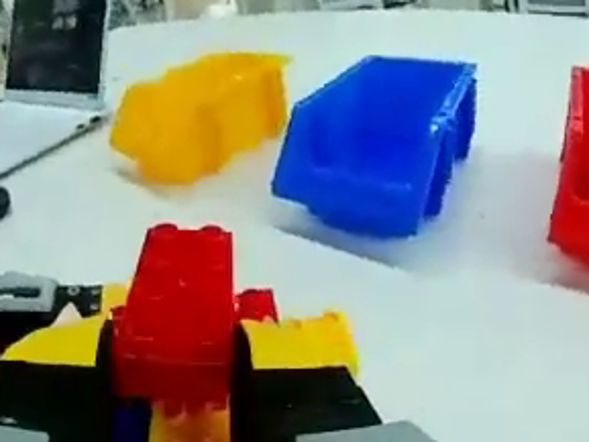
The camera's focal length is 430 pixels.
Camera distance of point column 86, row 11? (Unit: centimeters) Around 50.8 centimeters.
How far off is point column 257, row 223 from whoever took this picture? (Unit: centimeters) Around 33.1 centimeters.
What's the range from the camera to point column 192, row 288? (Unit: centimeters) Around 12.5 centimeters.
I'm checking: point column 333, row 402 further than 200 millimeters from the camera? No.
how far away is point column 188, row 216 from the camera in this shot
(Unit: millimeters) Around 344 millimeters.
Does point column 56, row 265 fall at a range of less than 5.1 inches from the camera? No.
